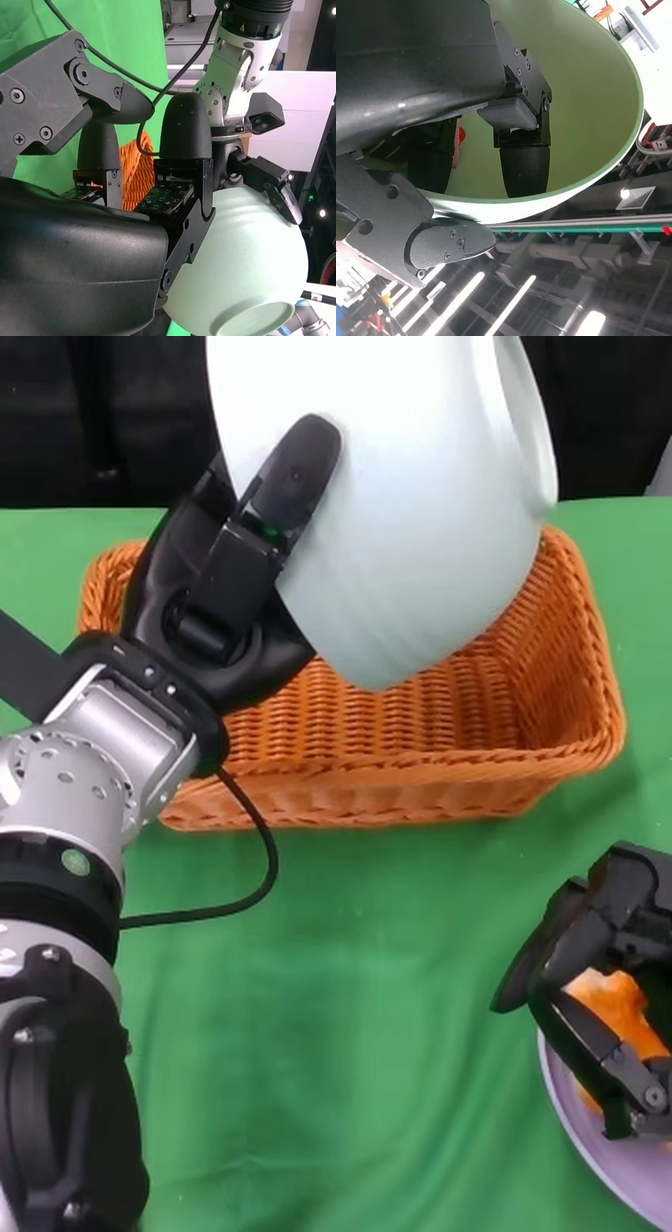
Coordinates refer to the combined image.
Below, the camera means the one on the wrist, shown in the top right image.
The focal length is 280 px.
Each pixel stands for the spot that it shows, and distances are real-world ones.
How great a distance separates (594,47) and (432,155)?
0.155 m

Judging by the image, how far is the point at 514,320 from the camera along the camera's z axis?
14.290 feet

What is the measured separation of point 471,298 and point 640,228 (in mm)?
3637

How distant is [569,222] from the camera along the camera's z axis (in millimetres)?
4582

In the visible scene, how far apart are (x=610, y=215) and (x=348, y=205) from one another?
4850 millimetres

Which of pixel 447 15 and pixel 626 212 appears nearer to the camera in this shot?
pixel 447 15

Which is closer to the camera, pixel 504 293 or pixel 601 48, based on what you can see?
pixel 601 48

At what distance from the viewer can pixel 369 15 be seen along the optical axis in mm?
64

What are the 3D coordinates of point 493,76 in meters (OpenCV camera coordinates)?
(-0.003, -0.031, 0.092)

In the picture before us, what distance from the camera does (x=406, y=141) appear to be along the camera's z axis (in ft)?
0.458

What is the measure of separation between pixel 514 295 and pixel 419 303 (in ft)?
5.893

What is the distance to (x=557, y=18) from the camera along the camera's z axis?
0.719ft

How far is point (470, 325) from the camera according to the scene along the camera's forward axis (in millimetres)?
4882

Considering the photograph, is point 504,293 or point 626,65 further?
point 504,293

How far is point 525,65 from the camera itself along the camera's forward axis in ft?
0.392

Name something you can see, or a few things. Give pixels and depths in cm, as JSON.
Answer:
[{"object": "green rail", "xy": [632, 227], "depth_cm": 353.2}]

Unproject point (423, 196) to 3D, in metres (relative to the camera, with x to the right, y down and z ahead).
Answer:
(-0.029, 0.010, 0.100)

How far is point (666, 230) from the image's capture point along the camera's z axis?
3.177 meters
